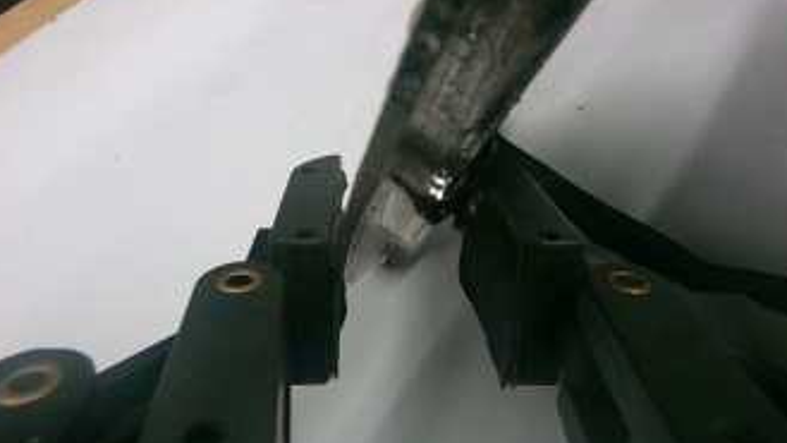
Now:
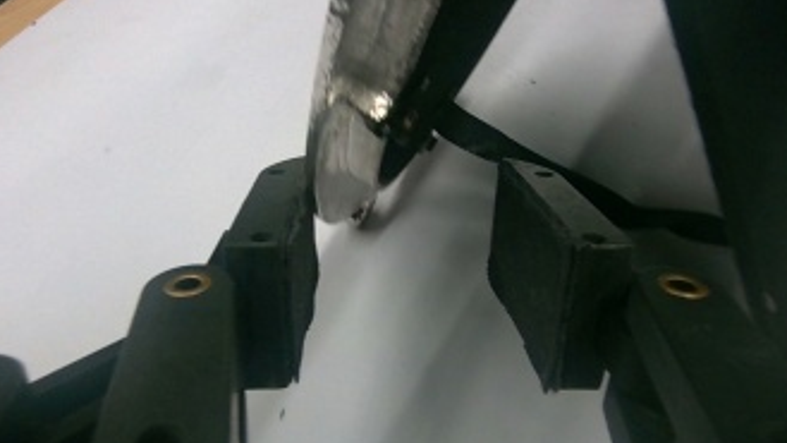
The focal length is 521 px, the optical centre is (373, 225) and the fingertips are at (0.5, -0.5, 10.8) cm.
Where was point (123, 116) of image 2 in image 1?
[136, 121]
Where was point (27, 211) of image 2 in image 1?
[30, 217]
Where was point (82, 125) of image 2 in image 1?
[93, 128]
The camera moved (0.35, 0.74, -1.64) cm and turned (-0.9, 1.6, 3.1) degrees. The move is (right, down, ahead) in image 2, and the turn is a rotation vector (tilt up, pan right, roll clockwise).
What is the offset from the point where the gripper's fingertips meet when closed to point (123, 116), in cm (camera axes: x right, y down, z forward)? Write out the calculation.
In image 1: (136, 121)
Lens distortion: small
Without the rotation = (136, 121) rotated by (0.9, -1.6, -3.1) degrees = (112, 125)
Parallax in x = 112 - 123 = -11 px
Pixels from centre = 112 - 373 = -261 px
Depth = (focal length · move right - pixels from centre · move ahead) / parallax = (521 · 0.35 - (-261) · (-1.64)) / (-11) = (182.35 - 428.04) / (-11) = -245.69 / (-11) = 22.3 cm
Right of the camera = (x - centre x) · depth / focal length = (123 - 373) · 22.3 / 521 = -10.7 cm
Down from the camera = (y - centre y) · depth / focal length = (116 - 225) · 22.3 / 521 = -4.7 cm
Offset = (right, down, depth) - fingertips = (-10.7, -4.7, 22.3) - (0.5, -0.5, 10.8) = (-11.2, -4.2, 11.5) cm
Between the fingers? no
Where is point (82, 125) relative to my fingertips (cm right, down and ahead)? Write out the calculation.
In image 1: (93, 128)
Lens distortion: small
Without the rotation = (93, 128) rotated by (0.9, -1.6, -3.1) degrees = (68, 134)
Parallax in x = 68 - 82 = -14 px
Pixels from centre = 68 - 373 = -305 px
Depth = (focal length · move right - pixels from centre · move ahead) / parallax = (521 · 0.35 - (-305) · (-1.64)) / (-14) = (182.35 - 500.2) / (-14) = -317.85 / (-14) = 22.7 cm
Right of the camera = (x - centre x) · depth / focal length = (82 - 373) · 22.7 / 521 = -12.7 cm
Down from the camera = (y - centre y) · depth / focal length = (125 - 225) · 22.7 / 521 = -4.4 cm
Offset = (right, down, depth) - fingertips = (-12.7, -4.4, 22.7) - (0.5, -0.5, 10.8) = (-13.2, -3.9, 11.9) cm
Between the fingers? no
